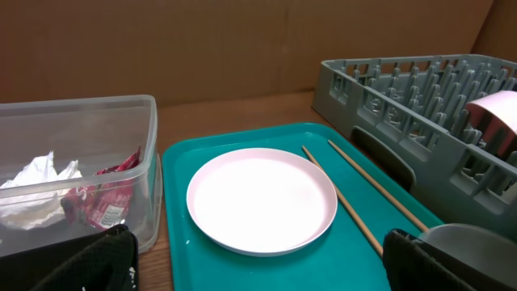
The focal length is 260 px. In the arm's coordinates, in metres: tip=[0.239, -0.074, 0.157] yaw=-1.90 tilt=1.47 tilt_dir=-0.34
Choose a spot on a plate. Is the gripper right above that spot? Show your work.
Plate: pixel (262, 200)
Where the gripper would land: below the picture
Offset right in the picture ~ 0.013 m
Offset up in the picture ~ 0.188 m
Picture right, in the arm's axes = (cos(yaw), sin(yaw)) = (cos(-1.90), sin(-1.90)) = (-0.323, -0.946)
Picture up, in the arm's axes = (-sin(yaw), cos(yaw)) = (0.946, -0.323)
Move = offset right * picture right + offset up * picture up = 0.013 * (-0.323, -0.946) + 0.188 * (0.946, -0.323) = (0.174, -0.073) m
New position = tip + move = (0.239, -0.074) + (0.174, -0.073) = (0.413, -0.147) m
Length of the move = sqrt(0.174**2 + (-0.073)**2) = 0.189 m
Lined up (within 0.02 m)? 0.189 >= 0.02, so no
